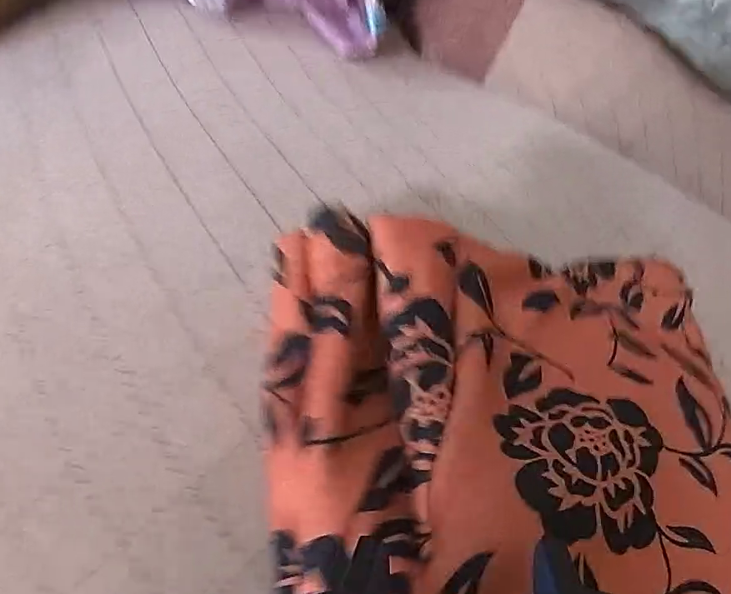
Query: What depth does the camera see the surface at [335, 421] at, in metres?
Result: Approx. 0.162 m.
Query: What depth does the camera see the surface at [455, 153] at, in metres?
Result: Approx. 0.355 m.
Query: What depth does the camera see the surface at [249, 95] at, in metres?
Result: Approx. 0.317 m.
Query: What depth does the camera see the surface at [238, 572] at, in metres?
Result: Approx. 0.154 m.
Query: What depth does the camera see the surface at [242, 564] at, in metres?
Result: Approx. 0.156 m.
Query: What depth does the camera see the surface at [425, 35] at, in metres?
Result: Approx. 0.476 m.
